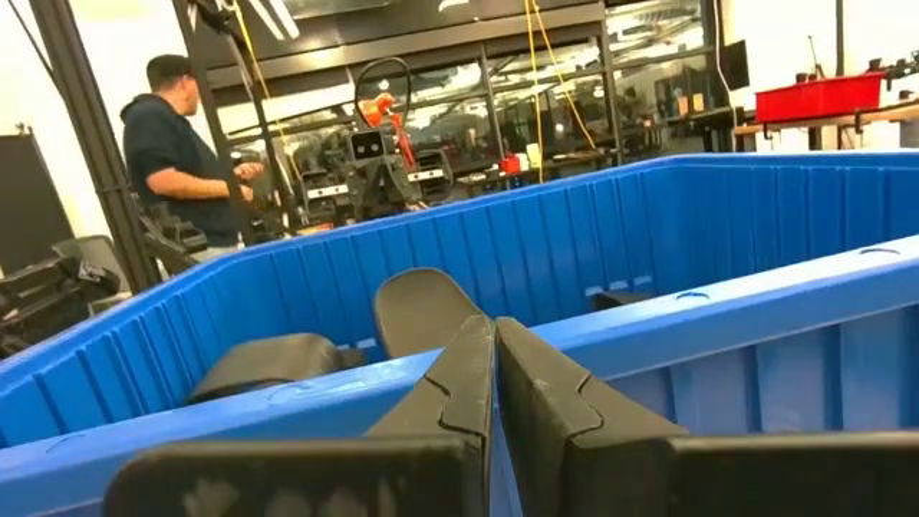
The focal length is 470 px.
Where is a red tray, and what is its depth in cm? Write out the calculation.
Position in the image: (837, 95)
Edges: (818, 81), (822, 116)
Size in the image = sqrt((822 - 818)**2 + (116 - 81)**2) = 35 px
Actual size ~ 21.1 cm
Distance = focal length * actual size / size in the image = 470 * 21.1 / 35 = 283.3 cm
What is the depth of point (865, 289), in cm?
15.9
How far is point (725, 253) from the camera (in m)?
0.491
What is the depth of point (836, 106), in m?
2.725
